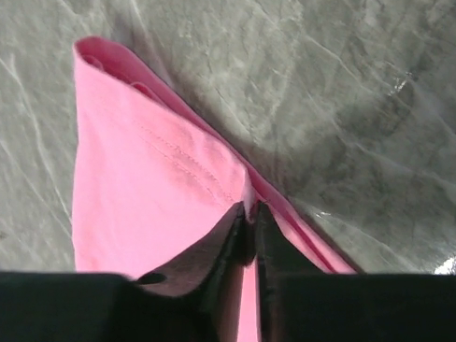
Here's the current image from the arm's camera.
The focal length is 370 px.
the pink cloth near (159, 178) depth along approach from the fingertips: 3.8 centimetres
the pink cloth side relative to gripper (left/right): left
